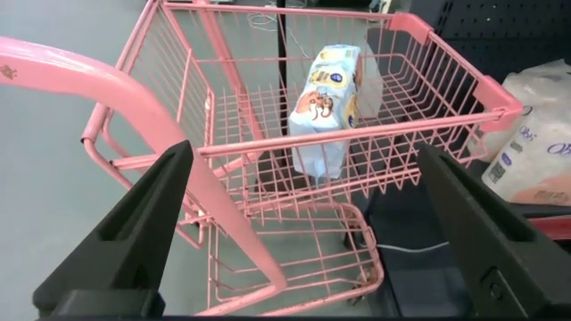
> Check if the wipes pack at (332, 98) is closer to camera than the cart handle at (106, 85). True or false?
False.
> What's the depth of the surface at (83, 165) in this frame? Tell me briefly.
48.5 inches.
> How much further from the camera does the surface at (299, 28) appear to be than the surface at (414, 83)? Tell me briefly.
About 59.8 inches further away.
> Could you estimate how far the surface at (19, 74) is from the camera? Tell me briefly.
Looks like 7.1 inches.
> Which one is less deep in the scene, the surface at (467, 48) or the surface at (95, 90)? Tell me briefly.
The surface at (95, 90) is the nearer one.
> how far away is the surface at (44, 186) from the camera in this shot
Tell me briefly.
Close to 45.4 inches.
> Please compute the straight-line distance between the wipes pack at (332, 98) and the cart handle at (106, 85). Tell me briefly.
Best guess: 11.1 inches.
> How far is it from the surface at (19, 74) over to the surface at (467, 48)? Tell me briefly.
I'd say 26.8 inches.
